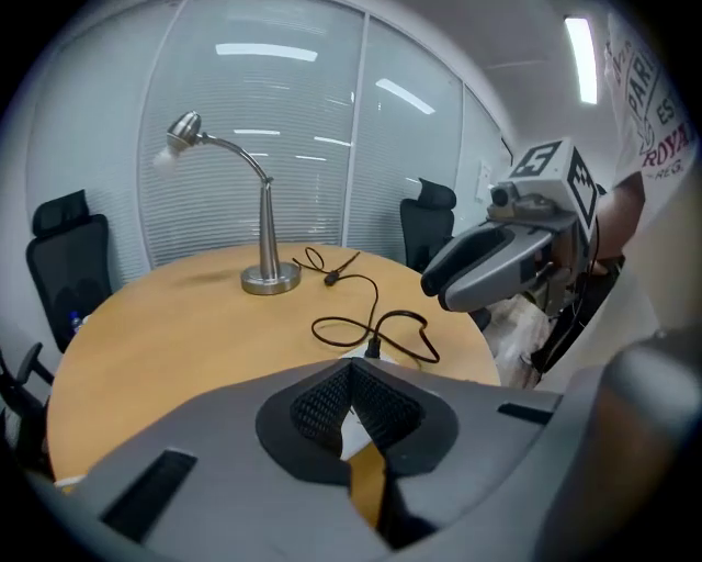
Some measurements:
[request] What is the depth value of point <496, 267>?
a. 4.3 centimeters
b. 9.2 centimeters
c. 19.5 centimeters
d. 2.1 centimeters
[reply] b
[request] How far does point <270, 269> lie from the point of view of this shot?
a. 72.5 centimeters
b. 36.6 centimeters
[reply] b
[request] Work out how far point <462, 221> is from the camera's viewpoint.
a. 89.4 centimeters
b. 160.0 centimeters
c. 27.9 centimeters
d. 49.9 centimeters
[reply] b
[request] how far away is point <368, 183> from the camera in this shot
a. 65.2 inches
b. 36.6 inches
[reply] b
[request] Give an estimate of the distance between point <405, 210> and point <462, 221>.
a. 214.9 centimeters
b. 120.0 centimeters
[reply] b
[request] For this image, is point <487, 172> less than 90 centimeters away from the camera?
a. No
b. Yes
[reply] a
